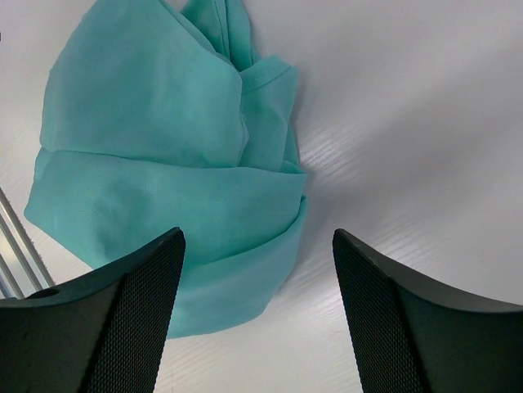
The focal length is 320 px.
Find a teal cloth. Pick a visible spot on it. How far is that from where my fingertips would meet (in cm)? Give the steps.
Where the fingertips would meet: pixel (256, 234), depth ≈ 14.9 cm
Teal cloth: pixel (167, 134), depth ≈ 19.3 cm
Forward = object depth - fingertip depth = 19.3 - 14.9 = 4.4 cm
Right of the fingertips ≈ -5.5 cm
Down from the fingertips ≈ -5.5 cm
Distance = √(forward² + right² + down²) = √(4.4² + (-5.5)² + (-5.5)²) = 8.9 cm
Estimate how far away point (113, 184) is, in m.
0.18
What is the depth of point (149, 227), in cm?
17.5
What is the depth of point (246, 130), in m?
0.21
